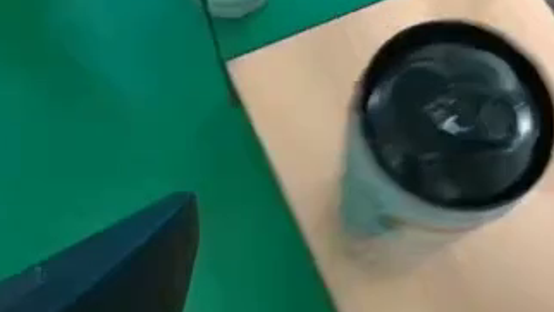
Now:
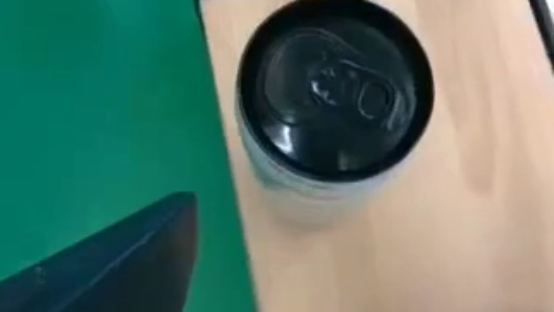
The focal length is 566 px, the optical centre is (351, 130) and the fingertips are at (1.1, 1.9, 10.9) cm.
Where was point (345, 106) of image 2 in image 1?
[472, 130]
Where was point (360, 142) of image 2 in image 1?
[493, 164]
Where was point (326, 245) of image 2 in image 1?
[415, 286]
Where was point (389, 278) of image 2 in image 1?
[491, 308]
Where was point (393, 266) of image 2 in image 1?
[488, 291]
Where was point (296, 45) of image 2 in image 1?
[404, 81]
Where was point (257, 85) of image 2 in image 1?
[376, 126]
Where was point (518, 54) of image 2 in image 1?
[551, 52]
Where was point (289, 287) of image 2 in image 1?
out of view
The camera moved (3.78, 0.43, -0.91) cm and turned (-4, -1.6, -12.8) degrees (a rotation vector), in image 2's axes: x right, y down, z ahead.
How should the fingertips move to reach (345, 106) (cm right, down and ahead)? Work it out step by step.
In image 1: (472, 130)
Lens distortion: small
Without the rotation = (472, 130) rotated by (4, 1.6, 12.8) degrees = (490, 119)
Shift in x = 490 - 345 = 145 px
Pixels from centre = 490 - 351 = 139 px
Depth = (focal length * move right - pixels from centre * move ahead) / shift = (566 * 3.78 - 139 * (-0.91)) / 145 = (2139.48 - (-126.49)) / 145 = 2265.97 / 145 = 15.6 cm
Right of the camera = (x - centre x) * depth / focal length = (345 - 351) * 15.6 / 566 = -0.2 cm
Down from the camera = (y - centre y) * depth / focal length = (106 - 130) * 15.6 / 566 = -0.7 cm
Offset = (right, down, depth) - fingertips = (-0.2, -0.7, 15.6) - (1.1, 1.9, 10.9) = (-1.3, -2.6, 4.7) cm
Would the fingertips close on that exact spot? no
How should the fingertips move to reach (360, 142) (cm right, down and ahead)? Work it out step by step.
In image 1: (493, 164)
Lens distortion: small
Without the rotation = (493, 164) rotated by (4, 1.6, 12.8) degrees = (503, 157)
Shift in x = 503 - 360 = 143 px
Pixels from centre = 503 - 351 = 152 px
Depth = (focal length * move right - pixels from centre * move ahead) / shift = (566 * 3.78 - 152 * (-0.91)) / 143 = (2139.48 - (-138.32)) / 143 = 2277.8 / 143 = 15.9 cm
Right of the camera = (x - centre x) * depth / focal length = (360 - 351) * 15.9 / 566 = 0.3 cm
Down from the camera = (y - centre y) * depth / focal length = (142 - 130) * 15.9 / 566 = 0.3 cm
Offset = (right, down, depth) - fingertips = (0.3, 0.3, 15.9) - (1.1, 1.9, 10.9) = (-0.8, -1.6, 5.0) cm
Would the fingertips close on that exact spot? no
